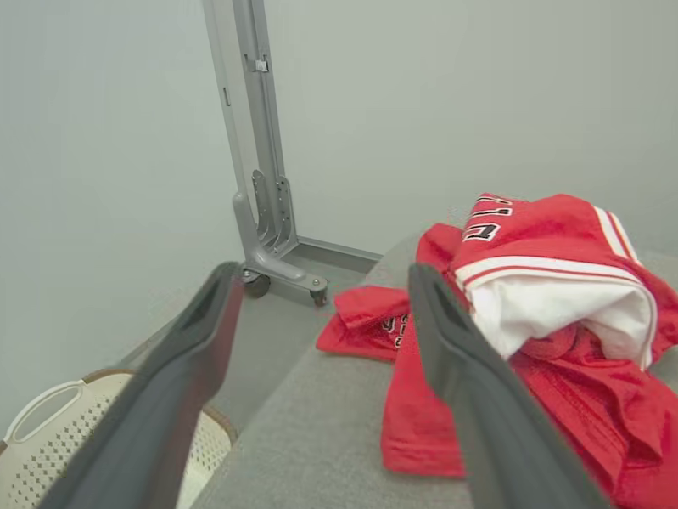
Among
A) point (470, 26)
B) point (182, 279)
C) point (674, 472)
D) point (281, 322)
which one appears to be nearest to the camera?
point (674, 472)

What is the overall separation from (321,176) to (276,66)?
0.799ft

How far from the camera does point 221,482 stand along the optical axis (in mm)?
267

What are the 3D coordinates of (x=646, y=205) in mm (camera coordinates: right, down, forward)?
(481, -77, 669)

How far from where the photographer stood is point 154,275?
0.736m

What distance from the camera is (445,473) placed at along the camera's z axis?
0.238m

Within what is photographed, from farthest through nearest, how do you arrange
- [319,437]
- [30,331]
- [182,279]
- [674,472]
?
1. [182,279]
2. [30,331]
3. [319,437]
4. [674,472]

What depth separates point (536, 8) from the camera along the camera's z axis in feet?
1.997

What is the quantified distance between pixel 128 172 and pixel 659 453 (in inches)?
27.48

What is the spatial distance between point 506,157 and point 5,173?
2.457 feet

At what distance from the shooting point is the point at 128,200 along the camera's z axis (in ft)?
2.140

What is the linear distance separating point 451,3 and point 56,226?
0.681 meters

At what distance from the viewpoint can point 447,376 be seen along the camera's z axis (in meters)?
0.083

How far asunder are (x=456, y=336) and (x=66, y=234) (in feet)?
2.118

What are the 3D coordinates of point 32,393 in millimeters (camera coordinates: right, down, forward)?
(-459, 210, 582)

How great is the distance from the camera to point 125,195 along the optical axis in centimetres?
64.5

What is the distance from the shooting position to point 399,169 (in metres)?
0.828

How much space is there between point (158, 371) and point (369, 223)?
0.865m

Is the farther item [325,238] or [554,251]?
[325,238]

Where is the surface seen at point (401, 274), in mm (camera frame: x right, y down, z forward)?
(64, 21, 433)

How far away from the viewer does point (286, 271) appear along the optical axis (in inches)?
37.85

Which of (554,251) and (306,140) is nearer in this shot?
(554,251)
